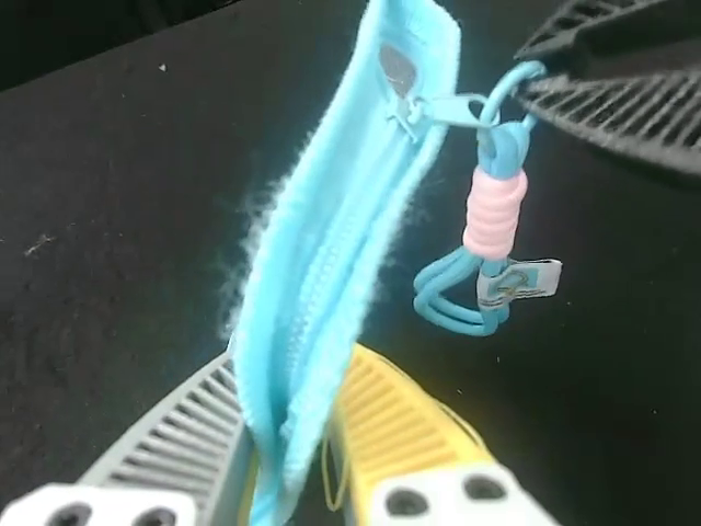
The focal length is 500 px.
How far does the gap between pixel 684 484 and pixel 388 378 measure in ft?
0.69

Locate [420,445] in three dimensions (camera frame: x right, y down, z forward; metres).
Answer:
(0.014, 0.033, 0.088)

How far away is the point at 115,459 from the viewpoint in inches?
3.22

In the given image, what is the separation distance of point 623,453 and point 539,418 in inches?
1.58

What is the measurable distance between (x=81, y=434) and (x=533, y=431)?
0.26 m

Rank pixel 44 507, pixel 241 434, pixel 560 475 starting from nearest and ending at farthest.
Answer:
pixel 44 507 < pixel 241 434 < pixel 560 475

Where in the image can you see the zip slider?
[412, 109]

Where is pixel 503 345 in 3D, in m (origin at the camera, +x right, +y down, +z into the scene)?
(0.092, 0.050, 0.280)

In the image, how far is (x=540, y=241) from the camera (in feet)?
1.01

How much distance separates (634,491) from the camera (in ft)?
0.76

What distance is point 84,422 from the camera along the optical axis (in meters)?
0.30

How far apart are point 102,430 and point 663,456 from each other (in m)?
0.30

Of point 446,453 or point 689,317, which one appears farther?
point 689,317

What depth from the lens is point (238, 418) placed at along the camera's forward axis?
9.5 centimetres

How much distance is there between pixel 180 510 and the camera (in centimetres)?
7.0

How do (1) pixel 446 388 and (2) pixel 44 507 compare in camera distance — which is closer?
(2) pixel 44 507

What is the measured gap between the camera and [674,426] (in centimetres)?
24.5

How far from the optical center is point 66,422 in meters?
0.30
